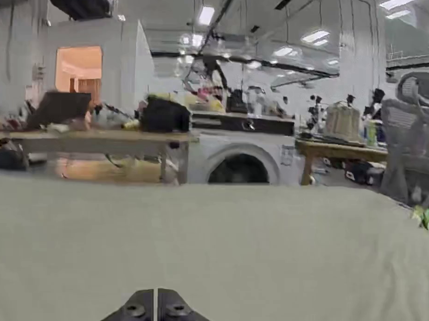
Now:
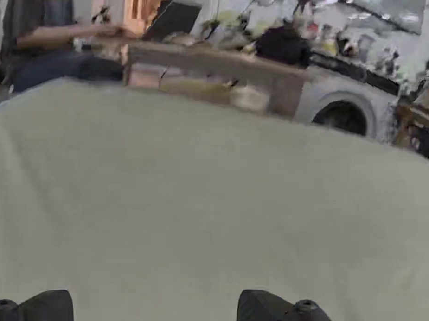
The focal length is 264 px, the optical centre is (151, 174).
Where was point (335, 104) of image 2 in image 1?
[230, 160]
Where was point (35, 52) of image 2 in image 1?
out of view
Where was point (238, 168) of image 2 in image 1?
[55, 236]
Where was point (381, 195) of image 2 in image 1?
[234, 239]
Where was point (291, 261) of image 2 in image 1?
[48, 314]
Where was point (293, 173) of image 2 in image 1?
[117, 234]
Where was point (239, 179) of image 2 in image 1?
[46, 245]
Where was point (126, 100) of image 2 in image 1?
out of view
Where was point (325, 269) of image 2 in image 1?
out of view
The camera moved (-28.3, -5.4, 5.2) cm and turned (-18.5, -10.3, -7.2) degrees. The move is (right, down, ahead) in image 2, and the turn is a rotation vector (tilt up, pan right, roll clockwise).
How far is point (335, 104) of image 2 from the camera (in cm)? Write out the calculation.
Match in image 1: (230, 160)
Lens distortion: too large to triangulate
Estimated depth ≈ 110.9 cm
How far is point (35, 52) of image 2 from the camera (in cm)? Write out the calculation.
Match in image 1: out of view, so can't triangulate
Estimated depth ≈ 108.5 cm
